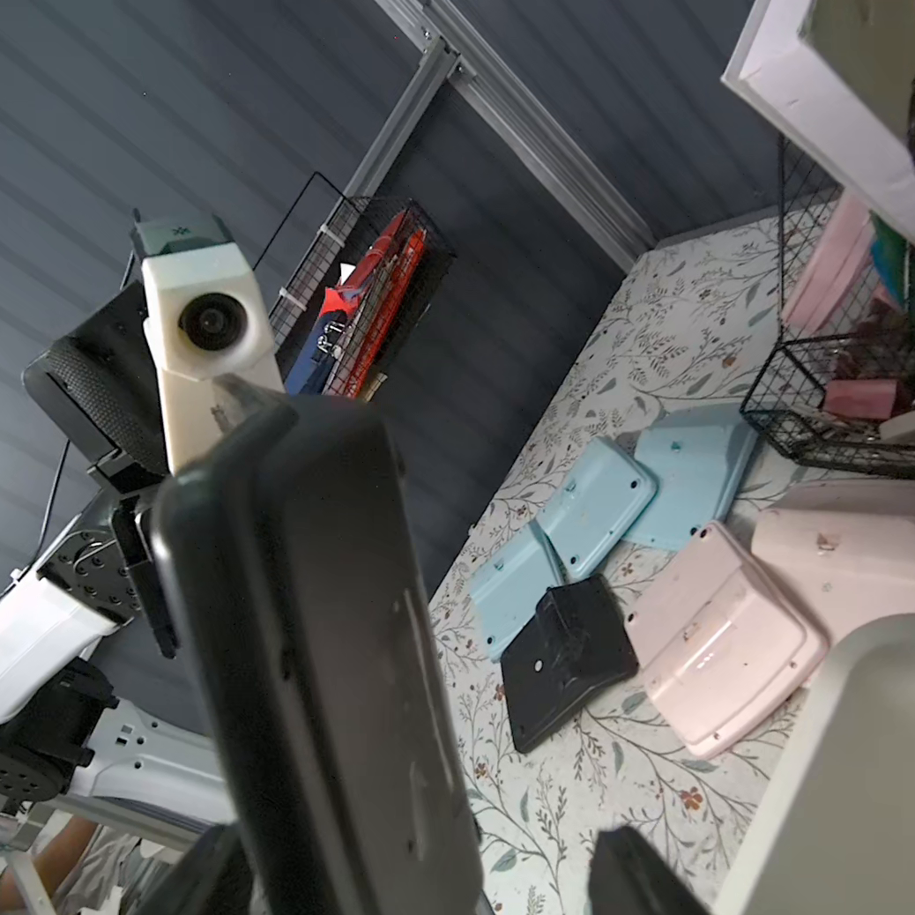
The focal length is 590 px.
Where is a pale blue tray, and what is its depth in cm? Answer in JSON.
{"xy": [606, 490], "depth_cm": 60.9}
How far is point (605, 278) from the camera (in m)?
0.889
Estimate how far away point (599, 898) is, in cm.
9.1
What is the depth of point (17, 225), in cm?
66.8
